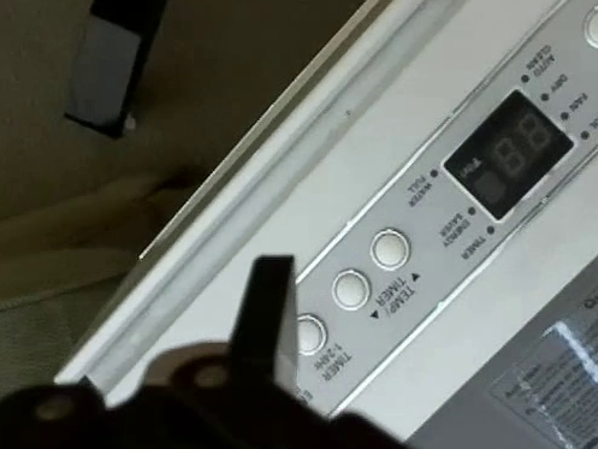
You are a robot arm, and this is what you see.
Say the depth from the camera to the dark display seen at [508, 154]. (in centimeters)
32.0cm or so.

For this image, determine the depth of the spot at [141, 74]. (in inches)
Looks like 48.5in.

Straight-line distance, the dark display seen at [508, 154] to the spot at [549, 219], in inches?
I'd say 1.1in.

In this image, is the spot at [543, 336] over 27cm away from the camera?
yes

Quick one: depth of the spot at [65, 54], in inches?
I'd say 49.3in.

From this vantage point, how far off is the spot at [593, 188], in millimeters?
I'd say 310mm.

